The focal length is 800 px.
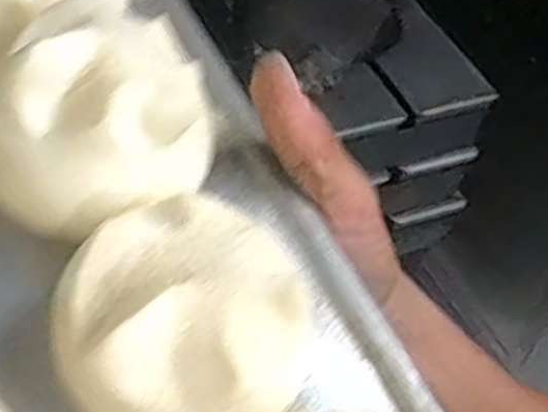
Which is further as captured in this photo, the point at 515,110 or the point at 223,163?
the point at 515,110

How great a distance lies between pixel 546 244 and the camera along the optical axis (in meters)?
1.386

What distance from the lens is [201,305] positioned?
0.195 metres

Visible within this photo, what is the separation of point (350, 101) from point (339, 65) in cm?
4.7

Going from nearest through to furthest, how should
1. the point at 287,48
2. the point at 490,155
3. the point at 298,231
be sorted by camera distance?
the point at 298,231 < the point at 287,48 < the point at 490,155

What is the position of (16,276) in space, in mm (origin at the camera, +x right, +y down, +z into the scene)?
(-76, 21, 235)

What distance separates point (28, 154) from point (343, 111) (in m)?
0.815

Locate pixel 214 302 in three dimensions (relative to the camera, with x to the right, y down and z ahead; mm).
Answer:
(-14, 24, 195)

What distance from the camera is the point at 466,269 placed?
5.062 ft

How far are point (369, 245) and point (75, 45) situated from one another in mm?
125

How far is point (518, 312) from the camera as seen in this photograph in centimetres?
151.1

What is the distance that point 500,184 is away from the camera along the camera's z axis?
139.0 cm

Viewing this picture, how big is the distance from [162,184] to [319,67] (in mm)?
801

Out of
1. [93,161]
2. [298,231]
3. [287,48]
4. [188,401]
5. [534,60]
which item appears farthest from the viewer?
[534,60]

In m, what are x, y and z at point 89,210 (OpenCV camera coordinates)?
(-0.052, 0.001, 0.227)

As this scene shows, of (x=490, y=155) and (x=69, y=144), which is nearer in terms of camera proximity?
(x=69, y=144)

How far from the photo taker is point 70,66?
8.52 inches

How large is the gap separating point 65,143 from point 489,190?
1271 millimetres

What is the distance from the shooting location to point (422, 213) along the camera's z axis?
3.820ft

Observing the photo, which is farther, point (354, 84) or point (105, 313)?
point (354, 84)

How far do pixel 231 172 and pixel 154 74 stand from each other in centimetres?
6.3

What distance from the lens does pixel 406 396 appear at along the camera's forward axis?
0.818 feet

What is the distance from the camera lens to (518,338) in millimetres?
1543
